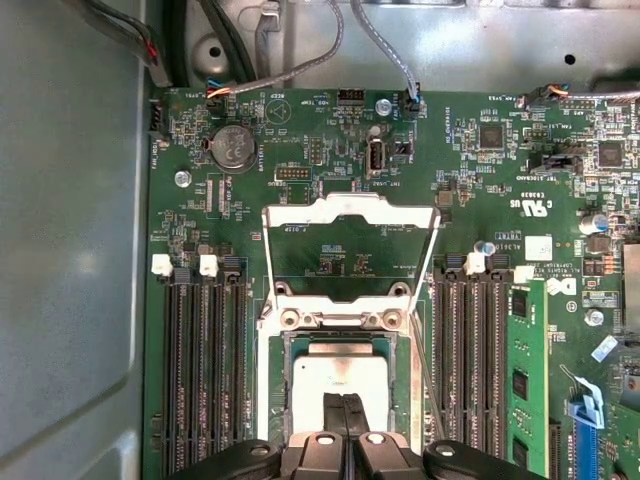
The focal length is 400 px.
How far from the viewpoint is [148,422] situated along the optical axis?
0.181 metres

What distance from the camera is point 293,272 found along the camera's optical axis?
185 millimetres

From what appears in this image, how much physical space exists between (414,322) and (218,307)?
91 millimetres

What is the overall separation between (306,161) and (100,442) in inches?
5.67

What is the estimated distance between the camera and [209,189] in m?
0.186

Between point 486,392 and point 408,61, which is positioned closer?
point 486,392

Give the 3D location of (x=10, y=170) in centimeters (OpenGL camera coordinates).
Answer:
(-8.3, 2.0, -10.5)

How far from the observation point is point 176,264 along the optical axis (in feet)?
0.606

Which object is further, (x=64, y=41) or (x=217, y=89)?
(x=217, y=89)

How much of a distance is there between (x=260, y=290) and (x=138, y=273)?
56 mm

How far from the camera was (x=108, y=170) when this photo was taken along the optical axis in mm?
156

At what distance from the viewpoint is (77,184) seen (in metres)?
0.135

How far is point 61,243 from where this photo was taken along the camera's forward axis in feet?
0.416

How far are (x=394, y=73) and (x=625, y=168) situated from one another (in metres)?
0.122

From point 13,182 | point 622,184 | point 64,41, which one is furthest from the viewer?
point 622,184

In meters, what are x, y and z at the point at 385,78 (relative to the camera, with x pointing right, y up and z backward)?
(0.034, 0.086, -0.204)

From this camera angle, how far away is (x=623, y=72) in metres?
0.206

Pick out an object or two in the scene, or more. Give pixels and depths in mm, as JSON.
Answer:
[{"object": "cpu cover", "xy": [350, 212], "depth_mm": 134}]
